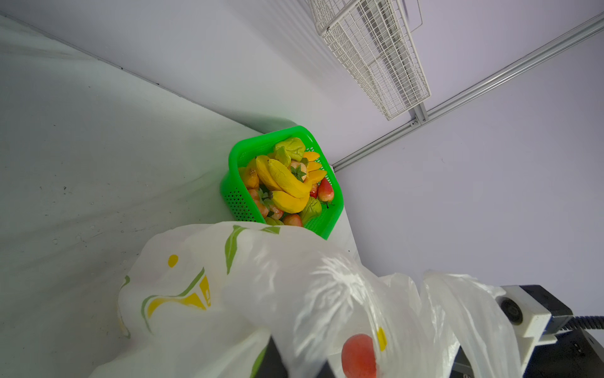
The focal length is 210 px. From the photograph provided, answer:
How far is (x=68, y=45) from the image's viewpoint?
334 millimetres

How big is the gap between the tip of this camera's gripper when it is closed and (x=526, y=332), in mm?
229

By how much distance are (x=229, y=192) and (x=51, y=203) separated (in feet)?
0.74

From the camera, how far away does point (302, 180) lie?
1.700 ft

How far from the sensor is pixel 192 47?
394 millimetres

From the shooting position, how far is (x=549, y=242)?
0.58m

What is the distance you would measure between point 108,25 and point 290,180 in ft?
1.24

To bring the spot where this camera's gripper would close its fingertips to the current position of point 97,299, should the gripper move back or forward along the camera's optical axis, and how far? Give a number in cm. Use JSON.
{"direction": "forward", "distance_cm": 15.4}

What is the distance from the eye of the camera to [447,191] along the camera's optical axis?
29.12 inches

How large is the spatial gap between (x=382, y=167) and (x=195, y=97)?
0.72 meters

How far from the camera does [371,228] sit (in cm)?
88.4

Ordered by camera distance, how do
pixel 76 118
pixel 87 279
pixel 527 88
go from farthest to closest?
pixel 527 88
pixel 76 118
pixel 87 279

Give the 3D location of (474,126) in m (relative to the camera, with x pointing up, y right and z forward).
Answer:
(0.188, 0.601, 0.717)

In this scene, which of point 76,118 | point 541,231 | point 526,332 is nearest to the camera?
point 526,332

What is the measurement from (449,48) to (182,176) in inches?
27.09

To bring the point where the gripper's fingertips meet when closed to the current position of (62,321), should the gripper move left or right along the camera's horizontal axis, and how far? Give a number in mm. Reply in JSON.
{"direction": "left", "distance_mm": 246}

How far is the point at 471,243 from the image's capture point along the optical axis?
68.4 cm

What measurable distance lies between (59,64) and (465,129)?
1017 millimetres

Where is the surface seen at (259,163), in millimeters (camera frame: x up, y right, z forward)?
(42, -74, 423)

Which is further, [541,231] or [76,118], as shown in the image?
[541,231]

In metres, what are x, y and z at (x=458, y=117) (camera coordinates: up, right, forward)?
(0.226, 0.570, 0.747)

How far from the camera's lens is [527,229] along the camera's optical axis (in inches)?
24.11

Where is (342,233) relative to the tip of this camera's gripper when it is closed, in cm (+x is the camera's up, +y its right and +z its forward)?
(-11.4, 17.3, 70.6)

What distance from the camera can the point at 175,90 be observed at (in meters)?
0.46

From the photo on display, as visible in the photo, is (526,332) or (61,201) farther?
(61,201)

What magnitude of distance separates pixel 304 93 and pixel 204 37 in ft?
0.86
